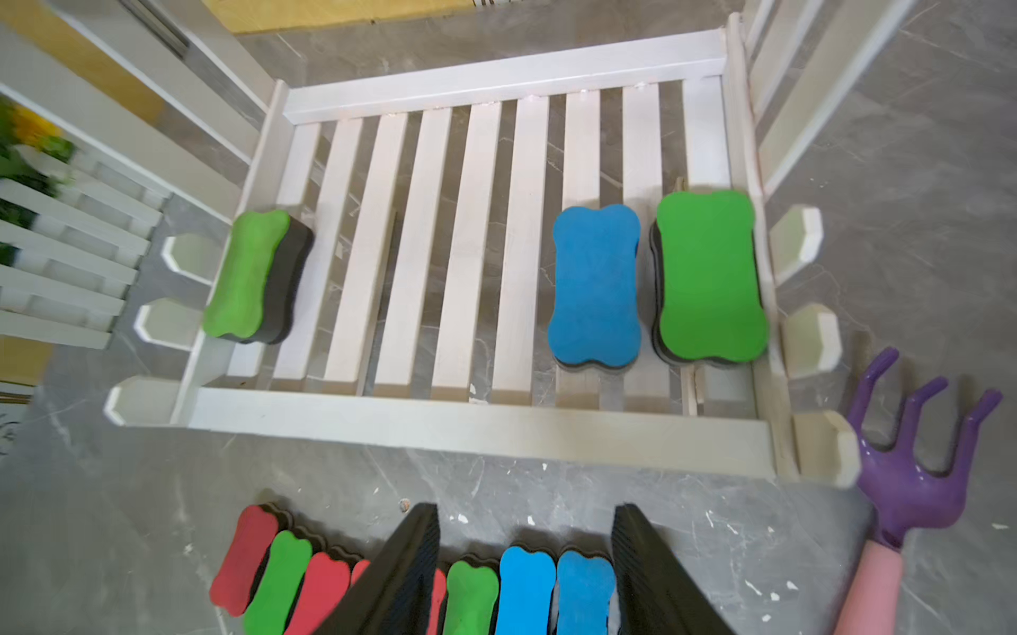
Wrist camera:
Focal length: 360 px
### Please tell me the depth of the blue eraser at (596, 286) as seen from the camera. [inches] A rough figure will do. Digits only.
6

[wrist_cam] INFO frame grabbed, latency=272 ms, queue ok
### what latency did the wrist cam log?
The wrist cam logged a latency of 272 ms.

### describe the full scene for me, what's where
A white slatted rack sits on a grey marbled surface with a few green and blue eraser-like blocks on its slats. In front of it is a row of similar blocks in red, green and blue, partly behind the dark gripper fingers. A purple three-pronged garden tool with a pink handle lies on the right, and there's some greenery with a yellow flower by a white fence-like piece on the left.

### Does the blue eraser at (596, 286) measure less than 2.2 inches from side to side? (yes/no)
Yes.

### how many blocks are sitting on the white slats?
Three

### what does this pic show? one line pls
A gripper's view of a white slatted rack holding colorful eraser-like blocks, with a row of more blocks in front and a purple hand rake to the side.

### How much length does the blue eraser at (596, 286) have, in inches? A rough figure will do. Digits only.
3

